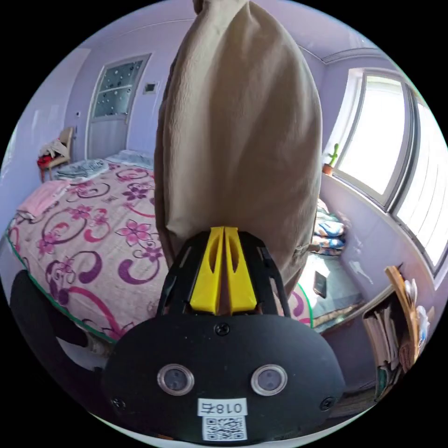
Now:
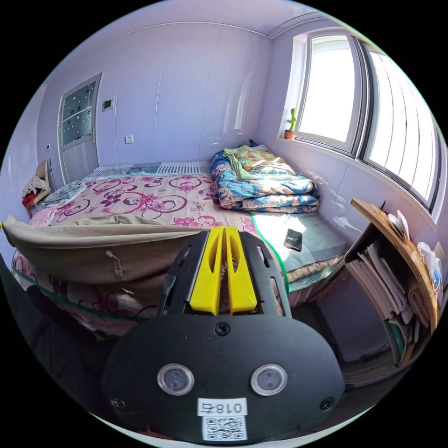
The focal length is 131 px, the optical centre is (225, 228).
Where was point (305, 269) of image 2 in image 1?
[327, 316]
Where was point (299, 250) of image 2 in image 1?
[324, 296]
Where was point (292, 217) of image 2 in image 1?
[319, 258]
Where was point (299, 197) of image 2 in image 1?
[330, 240]
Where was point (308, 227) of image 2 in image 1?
[331, 271]
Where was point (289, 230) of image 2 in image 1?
[316, 273]
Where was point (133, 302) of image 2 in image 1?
hidden
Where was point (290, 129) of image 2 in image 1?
[329, 163]
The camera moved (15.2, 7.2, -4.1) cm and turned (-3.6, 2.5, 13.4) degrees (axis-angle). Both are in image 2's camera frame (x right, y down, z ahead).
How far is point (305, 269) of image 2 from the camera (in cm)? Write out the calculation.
Same point in image 1: (327, 316)
Lens distortion: too large to triangulate
Depth ≈ 44.9 cm
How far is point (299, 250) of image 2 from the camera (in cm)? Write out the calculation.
Same point in image 1: (324, 296)
Lens distortion: too large to triangulate
Depth ≈ 50.7 cm
